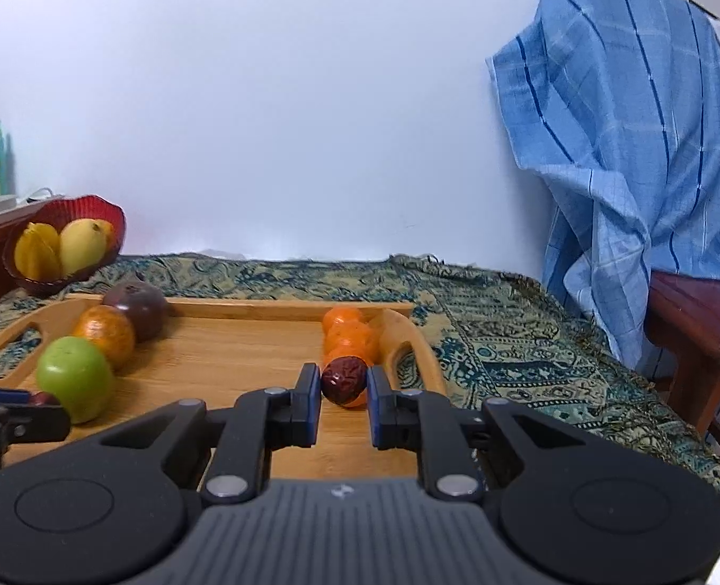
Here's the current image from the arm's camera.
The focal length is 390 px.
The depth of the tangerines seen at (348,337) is 29.1 centimetres.
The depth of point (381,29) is 58.6 centimetres.
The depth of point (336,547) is 4.5 centimetres.
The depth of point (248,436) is 7.5 centimetres.
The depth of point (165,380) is 27.4 centimetres.
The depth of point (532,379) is 31.7 centimetres.
